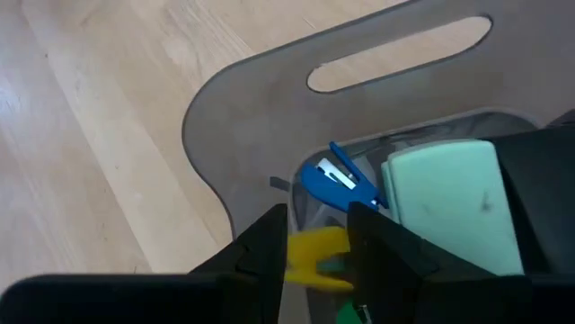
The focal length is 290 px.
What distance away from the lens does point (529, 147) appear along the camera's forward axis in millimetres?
86

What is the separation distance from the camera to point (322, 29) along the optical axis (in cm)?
18.1

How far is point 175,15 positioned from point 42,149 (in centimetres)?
16.1

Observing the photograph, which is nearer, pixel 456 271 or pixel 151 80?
pixel 456 271

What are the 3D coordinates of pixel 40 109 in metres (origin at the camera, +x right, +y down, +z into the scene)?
(-0.224, -0.049, 0.261)

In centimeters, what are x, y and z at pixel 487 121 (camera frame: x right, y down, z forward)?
(9.4, -2.0, 13.7)

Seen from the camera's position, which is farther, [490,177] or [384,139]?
[384,139]

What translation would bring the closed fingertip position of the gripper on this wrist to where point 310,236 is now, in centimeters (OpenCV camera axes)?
(-0.2, 1.0, 0.6)

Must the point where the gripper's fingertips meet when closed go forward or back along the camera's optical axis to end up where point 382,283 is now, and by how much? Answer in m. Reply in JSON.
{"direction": "back", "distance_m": 0.033}

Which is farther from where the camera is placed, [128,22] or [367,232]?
[128,22]

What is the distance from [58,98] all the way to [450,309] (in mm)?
320

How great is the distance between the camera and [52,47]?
0.276 m

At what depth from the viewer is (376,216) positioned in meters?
0.090

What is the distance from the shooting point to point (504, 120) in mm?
134

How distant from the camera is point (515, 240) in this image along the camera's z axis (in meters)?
0.077

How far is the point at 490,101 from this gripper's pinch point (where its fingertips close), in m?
0.103

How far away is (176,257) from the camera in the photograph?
18.0 centimetres

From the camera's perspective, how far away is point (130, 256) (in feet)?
0.629

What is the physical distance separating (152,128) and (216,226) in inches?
3.59

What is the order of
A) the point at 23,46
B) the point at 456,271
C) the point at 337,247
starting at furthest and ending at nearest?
the point at 23,46 → the point at 337,247 → the point at 456,271

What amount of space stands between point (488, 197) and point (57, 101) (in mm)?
320

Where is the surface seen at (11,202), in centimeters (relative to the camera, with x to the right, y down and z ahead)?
(-23.5, 3.2, 24.5)

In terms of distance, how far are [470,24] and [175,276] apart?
181 millimetres

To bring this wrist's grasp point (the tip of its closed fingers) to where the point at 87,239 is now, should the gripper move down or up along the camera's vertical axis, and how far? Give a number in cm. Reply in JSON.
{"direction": "down", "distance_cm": 3.6}

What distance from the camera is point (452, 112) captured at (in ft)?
0.465

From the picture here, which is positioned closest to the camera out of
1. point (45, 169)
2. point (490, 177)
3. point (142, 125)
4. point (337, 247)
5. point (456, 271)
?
point (456, 271)

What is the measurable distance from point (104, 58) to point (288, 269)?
244 millimetres
